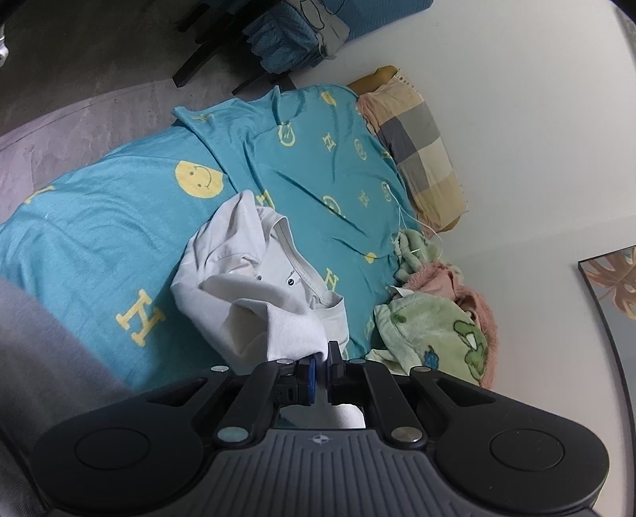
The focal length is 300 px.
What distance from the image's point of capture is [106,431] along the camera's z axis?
50 millimetres

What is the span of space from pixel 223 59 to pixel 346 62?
1.870 ft

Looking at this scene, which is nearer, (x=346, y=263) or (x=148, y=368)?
(x=148, y=368)

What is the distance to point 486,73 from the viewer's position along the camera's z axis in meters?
0.952

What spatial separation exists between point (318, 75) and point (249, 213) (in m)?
1.266

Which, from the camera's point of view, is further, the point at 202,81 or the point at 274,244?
the point at 202,81

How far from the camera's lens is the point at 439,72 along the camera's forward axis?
1034 millimetres

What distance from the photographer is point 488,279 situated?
1.367 metres

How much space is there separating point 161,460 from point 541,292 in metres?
1.494

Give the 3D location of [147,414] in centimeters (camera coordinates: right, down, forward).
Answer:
(-4.5, 3.5, 6.1)

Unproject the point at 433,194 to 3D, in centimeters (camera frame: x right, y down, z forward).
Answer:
(49.2, -36.4, 118.9)

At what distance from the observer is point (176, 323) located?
0.298 meters

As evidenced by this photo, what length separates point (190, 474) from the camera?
44 mm

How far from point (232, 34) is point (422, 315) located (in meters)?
0.990

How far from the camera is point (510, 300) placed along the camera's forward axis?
1182 millimetres

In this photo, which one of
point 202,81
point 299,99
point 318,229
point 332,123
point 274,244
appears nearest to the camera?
point 274,244

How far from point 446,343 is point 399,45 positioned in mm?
1278

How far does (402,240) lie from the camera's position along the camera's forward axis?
1.026 m

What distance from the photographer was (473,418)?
0.062 metres

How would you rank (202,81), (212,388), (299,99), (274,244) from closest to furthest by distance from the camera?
(212,388) → (274,244) → (299,99) → (202,81)

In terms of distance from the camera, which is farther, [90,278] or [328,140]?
[328,140]

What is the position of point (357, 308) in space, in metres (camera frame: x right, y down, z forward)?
(0.082, 0.067, 0.653)

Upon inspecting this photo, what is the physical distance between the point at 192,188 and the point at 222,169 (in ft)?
0.229
